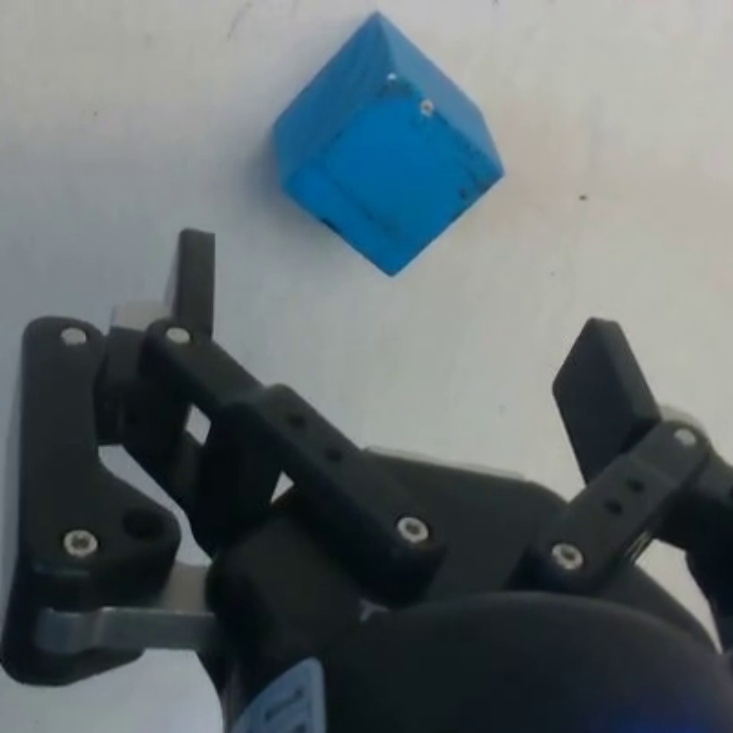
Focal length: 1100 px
Measure the width of the blue cube from the image. No need to be exact. Write numbers in words.

six centimetres

